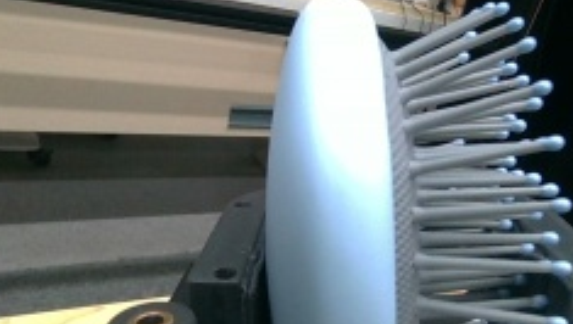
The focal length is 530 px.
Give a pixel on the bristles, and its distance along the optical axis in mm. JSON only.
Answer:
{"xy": [484, 191], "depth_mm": 87}

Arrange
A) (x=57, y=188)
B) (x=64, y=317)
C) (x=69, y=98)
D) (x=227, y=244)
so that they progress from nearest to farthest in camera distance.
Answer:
(x=227, y=244), (x=64, y=317), (x=69, y=98), (x=57, y=188)

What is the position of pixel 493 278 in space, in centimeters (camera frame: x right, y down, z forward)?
(3.3, 1.9, 8.2)

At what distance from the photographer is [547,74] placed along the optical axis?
4.230ft

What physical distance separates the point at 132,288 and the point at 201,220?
1.176 ft

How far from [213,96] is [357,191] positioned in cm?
134.2

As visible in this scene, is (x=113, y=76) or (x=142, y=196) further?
(x=142, y=196)

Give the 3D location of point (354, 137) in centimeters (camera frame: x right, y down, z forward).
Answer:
(0.9, -0.3, 7.2)

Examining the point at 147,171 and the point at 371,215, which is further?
the point at 147,171

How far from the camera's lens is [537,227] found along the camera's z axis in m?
0.087

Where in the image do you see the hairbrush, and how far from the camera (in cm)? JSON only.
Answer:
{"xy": [337, 264], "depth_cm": 6.9}

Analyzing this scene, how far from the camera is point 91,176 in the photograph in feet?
5.669

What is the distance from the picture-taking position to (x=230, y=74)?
137.1 centimetres

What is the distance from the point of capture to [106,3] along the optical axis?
0.882 meters

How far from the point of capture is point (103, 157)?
186.9 cm

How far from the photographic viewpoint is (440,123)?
0.091 metres

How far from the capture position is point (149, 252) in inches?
56.68

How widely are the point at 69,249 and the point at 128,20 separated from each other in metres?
0.596

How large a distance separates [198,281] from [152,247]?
4.722 ft
